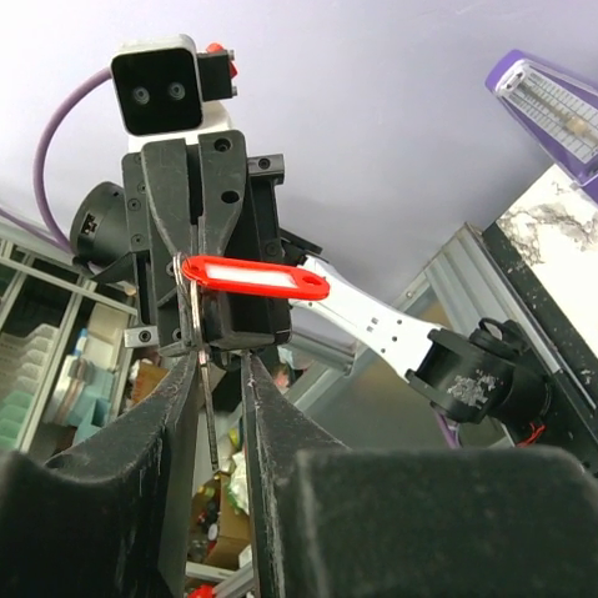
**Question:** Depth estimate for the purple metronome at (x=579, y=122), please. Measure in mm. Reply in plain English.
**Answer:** The purple metronome at (x=579, y=122) sits 460 mm from the camera.

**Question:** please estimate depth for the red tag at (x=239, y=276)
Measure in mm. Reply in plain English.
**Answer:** The red tag at (x=239, y=276) lies at roughly 151 mm from the camera.

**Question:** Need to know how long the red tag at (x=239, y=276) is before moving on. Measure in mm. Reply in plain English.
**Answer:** Measured along its longest side, the red tag at (x=239, y=276) is about 46 mm.

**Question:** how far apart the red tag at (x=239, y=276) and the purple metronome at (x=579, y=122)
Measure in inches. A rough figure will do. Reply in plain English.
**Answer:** The red tag at (x=239, y=276) and the purple metronome at (x=579, y=122) sit about 19 in from each other.

